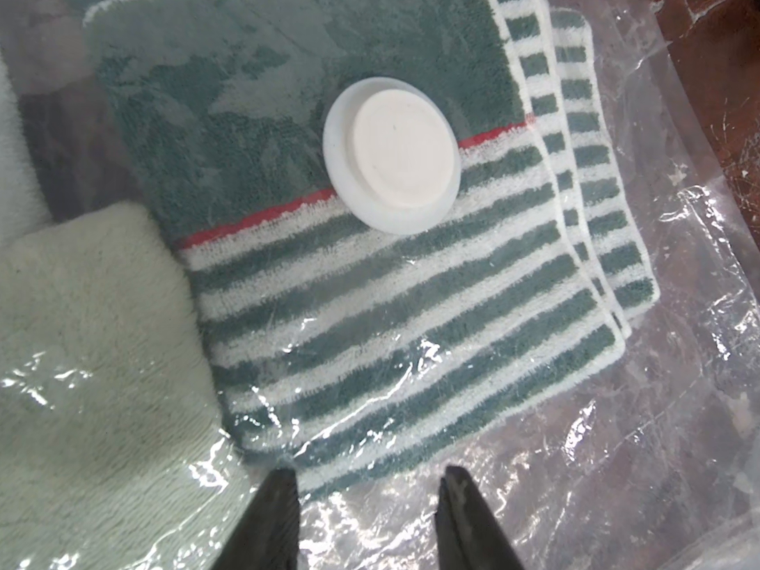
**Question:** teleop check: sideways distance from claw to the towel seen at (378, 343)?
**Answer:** 0.3 centimeters right.

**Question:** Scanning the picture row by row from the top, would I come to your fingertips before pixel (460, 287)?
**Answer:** No.

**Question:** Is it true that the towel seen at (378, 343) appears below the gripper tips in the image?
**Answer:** No.

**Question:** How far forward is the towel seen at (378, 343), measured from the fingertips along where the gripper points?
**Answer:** 6.3 centimeters.

